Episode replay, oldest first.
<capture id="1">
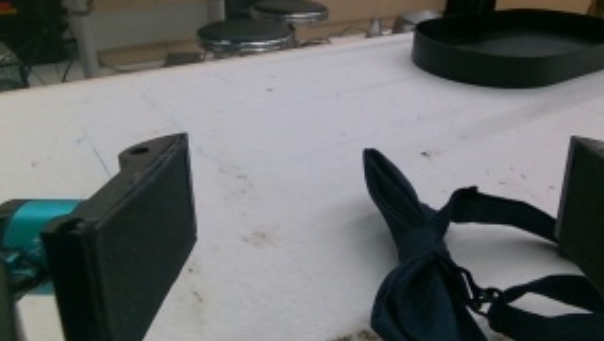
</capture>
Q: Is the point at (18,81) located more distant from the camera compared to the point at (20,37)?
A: Nope
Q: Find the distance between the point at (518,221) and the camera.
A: The depth is 21.0 cm.
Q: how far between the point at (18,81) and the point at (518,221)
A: roughly 157.2 cm
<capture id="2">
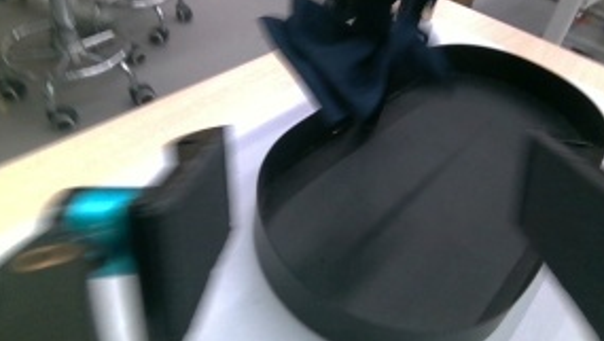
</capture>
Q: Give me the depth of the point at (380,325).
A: 19.3 cm from the camera.
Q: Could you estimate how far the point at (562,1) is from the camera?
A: 167.5 cm.
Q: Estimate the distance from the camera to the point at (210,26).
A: The camera is 174.9 cm from the point at (210,26).
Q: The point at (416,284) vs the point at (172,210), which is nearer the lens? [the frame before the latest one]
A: Going with the point at (172,210).
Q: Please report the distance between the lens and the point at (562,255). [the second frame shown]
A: Roughly 8.2 cm.
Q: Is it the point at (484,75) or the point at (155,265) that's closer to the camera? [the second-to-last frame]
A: The point at (155,265), I think.
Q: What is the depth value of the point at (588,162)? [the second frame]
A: I'd estimate 8.0 cm.
